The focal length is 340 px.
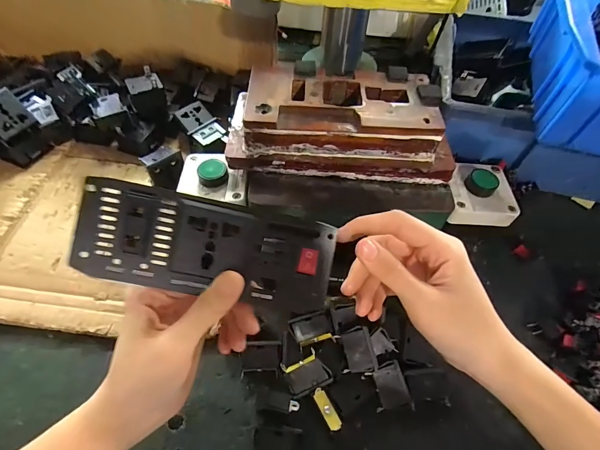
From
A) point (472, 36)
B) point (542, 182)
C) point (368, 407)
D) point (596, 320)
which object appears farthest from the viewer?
point (472, 36)

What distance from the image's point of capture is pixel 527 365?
20.6cm

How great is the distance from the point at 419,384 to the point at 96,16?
56.8cm

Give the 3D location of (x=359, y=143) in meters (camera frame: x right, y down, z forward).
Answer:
(0.054, -0.074, 0.313)

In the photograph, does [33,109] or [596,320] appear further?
[33,109]

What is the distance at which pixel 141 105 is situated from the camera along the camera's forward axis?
16.25 inches

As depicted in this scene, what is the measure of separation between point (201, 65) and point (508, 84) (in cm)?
40.7

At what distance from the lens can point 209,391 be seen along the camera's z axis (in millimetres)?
281

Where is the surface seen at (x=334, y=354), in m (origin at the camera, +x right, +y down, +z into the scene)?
(0.029, 0.108, 0.288)

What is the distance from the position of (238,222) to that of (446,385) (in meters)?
0.22

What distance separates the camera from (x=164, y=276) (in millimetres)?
201

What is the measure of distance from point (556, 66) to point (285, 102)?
0.811 feet

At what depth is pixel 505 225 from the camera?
0.34 m

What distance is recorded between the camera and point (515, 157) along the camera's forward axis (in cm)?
38.8

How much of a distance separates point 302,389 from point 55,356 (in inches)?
8.16

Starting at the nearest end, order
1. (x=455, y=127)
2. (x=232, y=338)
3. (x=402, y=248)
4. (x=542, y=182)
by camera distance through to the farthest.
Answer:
(x=232, y=338) < (x=402, y=248) < (x=455, y=127) < (x=542, y=182)

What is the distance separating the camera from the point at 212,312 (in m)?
0.19

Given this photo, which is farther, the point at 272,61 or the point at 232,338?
the point at 272,61

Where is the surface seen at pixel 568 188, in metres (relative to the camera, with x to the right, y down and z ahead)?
(0.317, -0.043, 0.407)

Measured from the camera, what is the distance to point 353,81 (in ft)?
1.12

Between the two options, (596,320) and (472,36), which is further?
(472,36)

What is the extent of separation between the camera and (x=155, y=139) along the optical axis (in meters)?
0.43

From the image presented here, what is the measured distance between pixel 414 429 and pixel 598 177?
345 millimetres
